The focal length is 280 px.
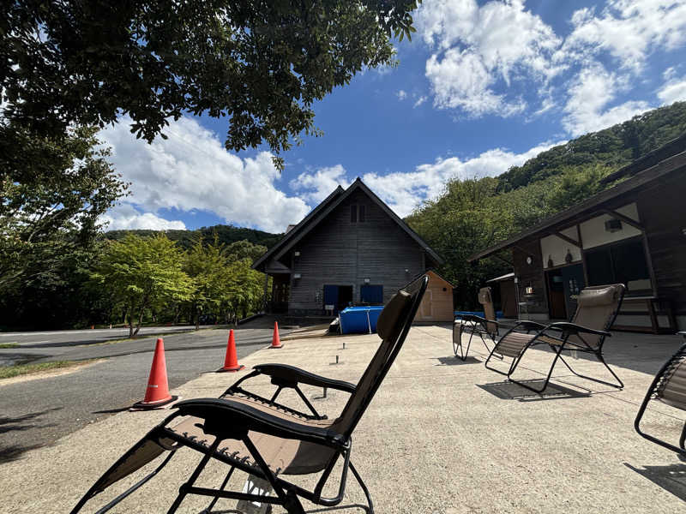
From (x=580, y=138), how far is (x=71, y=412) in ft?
180

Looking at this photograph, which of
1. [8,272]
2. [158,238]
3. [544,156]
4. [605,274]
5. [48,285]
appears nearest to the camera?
[605,274]

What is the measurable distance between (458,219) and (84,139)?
81.1 feet

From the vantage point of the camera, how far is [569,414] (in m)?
2.35

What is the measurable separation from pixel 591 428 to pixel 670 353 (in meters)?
4.05

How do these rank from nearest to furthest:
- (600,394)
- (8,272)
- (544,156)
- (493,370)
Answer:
(600,394) < (493,370) < (8,272) < (544,156)

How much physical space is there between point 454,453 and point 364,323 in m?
8.59

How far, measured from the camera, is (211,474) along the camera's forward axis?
1.72 metres

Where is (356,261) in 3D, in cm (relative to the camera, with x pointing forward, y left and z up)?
(1673, -80, -28)

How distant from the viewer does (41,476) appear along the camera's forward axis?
1.79 meters

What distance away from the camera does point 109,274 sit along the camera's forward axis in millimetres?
13883

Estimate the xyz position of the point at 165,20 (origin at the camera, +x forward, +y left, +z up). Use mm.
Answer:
(3201, 2038, 2706)

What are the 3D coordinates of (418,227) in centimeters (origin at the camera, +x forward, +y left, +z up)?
(3128, -849, 331)

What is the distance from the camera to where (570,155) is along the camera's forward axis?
122 feet

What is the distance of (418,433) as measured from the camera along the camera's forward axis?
2.15m

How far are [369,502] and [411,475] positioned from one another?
0.42m

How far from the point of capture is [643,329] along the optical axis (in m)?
7.25

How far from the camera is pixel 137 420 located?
2.73m

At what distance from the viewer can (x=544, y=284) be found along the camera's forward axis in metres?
12.0

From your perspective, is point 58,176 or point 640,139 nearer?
point 58,176

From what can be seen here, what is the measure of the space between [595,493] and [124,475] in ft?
7.08

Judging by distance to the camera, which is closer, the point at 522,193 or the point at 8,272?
the point at 8,272

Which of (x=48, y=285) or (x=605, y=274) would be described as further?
(x=48, y=285)
